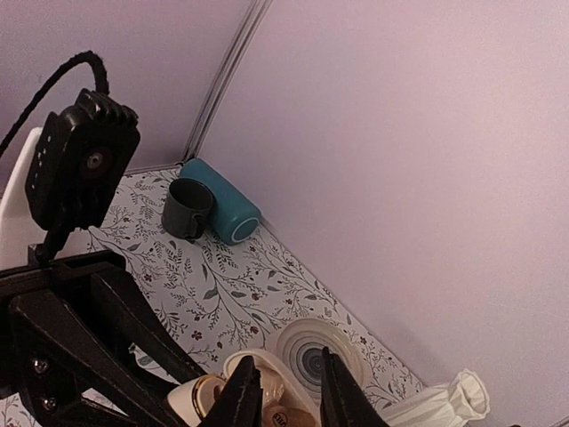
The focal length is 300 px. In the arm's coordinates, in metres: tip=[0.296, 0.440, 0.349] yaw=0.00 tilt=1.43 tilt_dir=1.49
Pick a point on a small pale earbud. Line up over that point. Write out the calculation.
Small pale earbud: pixel (283, 411)
Where the gripper would land: (279, 375)
Error right in the image ≈ 0.004 m
Error up in the image ≈ -0.012 m
Image right, in the arm's axes = (cos(yaw), sin(yaw)) = (cos(0.00), sin(0.00)) = (1.000, 0.000)
Image up, in the arm's axes = (-sin(yaw), cos(yaw)) = (0.000, 1.000)
Move = error right × image right + error up × image up = 0.004 × (1.000, 0.000) + (-0.012) × (0.000, 1.000) = (0.004, -0.012) m
Goal = tip + move = (0.296, 0.440) + (0.004, -0.012) = (0.300, 0.428) m
Distance to move = √(0.004² + (-0.012)²) = 0.013 m
Lined up already (within 0.02 m)? 0.013 < 0.02, so yes
